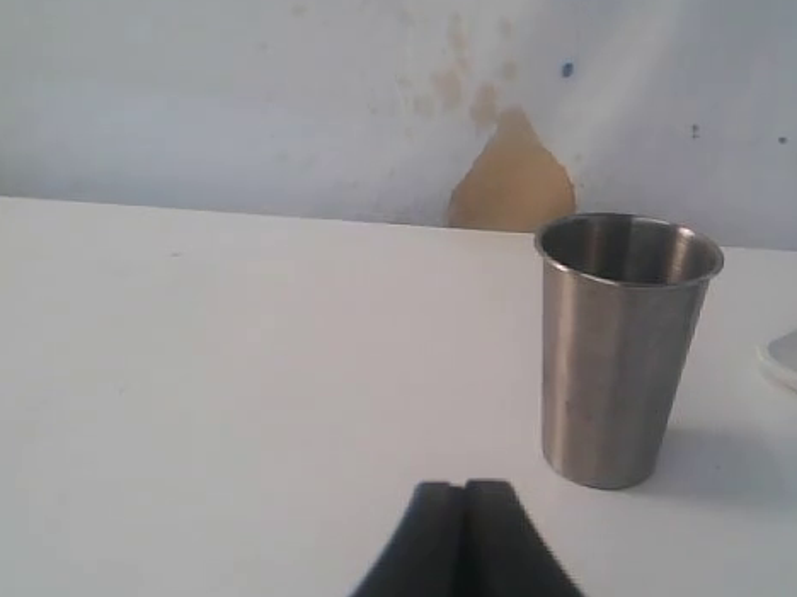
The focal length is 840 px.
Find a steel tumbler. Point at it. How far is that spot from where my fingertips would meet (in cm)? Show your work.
Where the fingertips would meet: at (460, 527), depth ≈ 12.0 cm
Steel tumbler: at (622, 351), depth ≈ 36.9 cm
Forward = object depth - fingertip depth = 36.9 - 12.0 = 24.9 cm
Right of the fingertips ≈ 7.5 cm
Down from the fingertips ≈ -1.1 cm
Total distance = √(forward² + right² + down²) = √(24.9² + 7.5² + (-1.1)²) = 26.0 cm
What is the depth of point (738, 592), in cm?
35.8
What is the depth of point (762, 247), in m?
0.747
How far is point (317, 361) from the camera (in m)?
0.509
